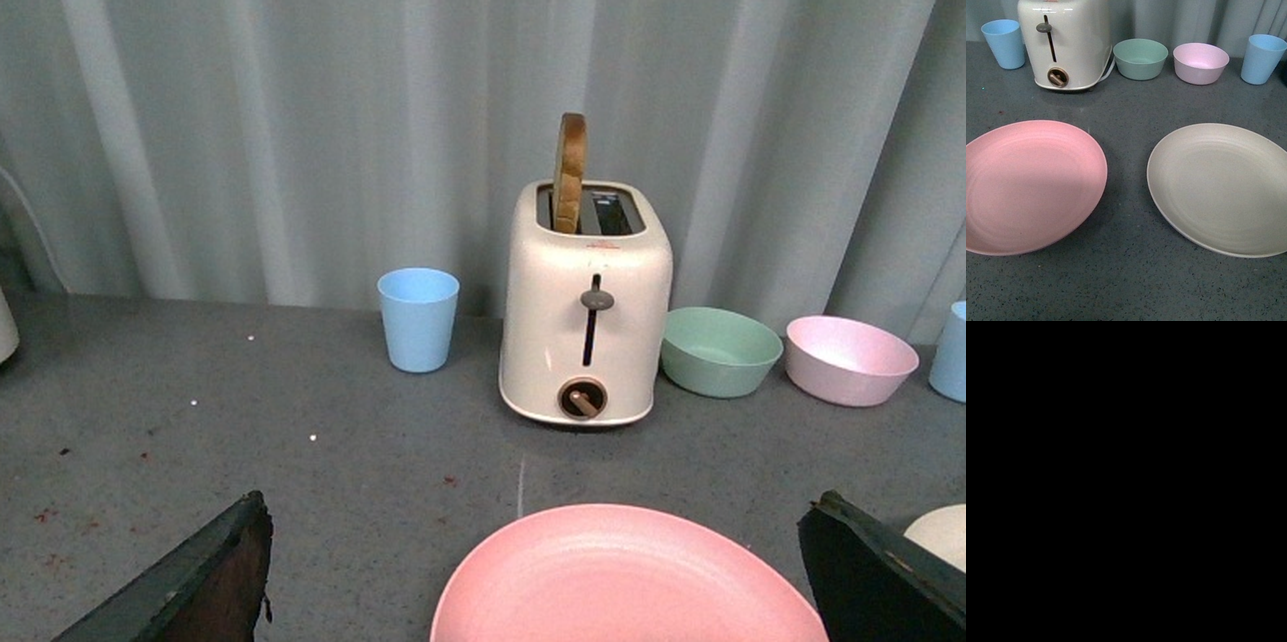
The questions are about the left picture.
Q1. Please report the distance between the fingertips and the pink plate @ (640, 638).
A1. 32.9 cm from the fingertips.

